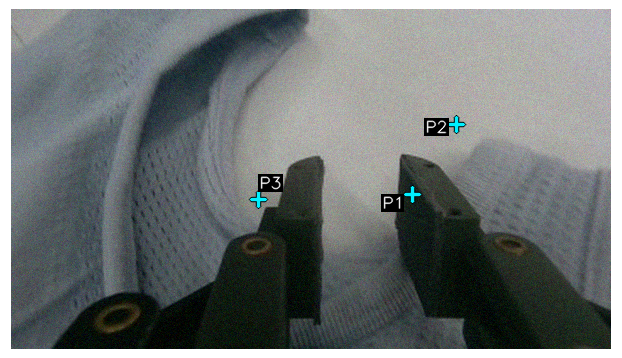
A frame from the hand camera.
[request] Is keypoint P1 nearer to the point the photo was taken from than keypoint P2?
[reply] Yes
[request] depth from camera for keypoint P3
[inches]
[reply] 5.4
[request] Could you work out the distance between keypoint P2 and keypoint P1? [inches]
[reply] 2.9
